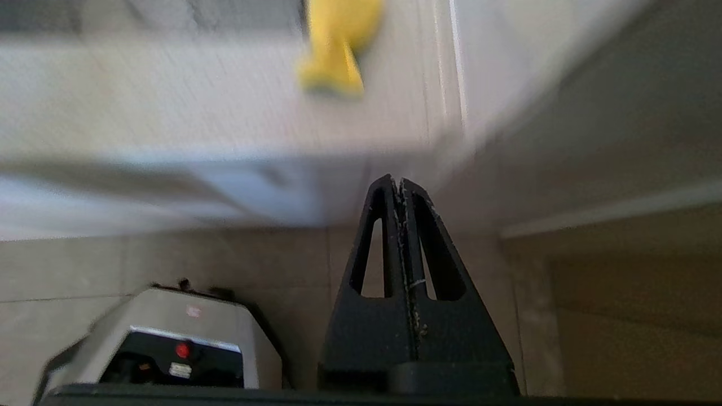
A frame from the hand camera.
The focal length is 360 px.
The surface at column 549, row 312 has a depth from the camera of 51.4in.
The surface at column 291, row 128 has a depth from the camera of 12.6in.
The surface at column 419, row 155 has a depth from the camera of 13.2in.
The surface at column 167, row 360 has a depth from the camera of 34.0in.
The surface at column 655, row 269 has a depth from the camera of 35.3in.
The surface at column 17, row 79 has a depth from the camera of 12.1in.
